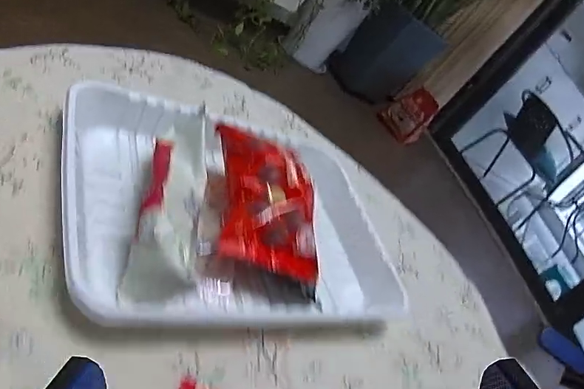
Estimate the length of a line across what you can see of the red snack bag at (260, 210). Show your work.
Real size ≈ 7.1 cm
Edges: (227, 210), (314, 210)
Size in the image = 314 - 227 = 87 px
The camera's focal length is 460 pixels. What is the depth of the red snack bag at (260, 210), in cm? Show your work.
Distance = focal length · real size / size in the image = 460 · 7.1 / 87 = 37.5 cm
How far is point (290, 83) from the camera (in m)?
2.29
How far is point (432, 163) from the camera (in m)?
2.94
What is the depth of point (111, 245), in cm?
32.2
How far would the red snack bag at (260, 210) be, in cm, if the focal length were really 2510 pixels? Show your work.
Distance = focal length · real size / size in the image = 2510 · 7.1 / 87 = 204.8 cm
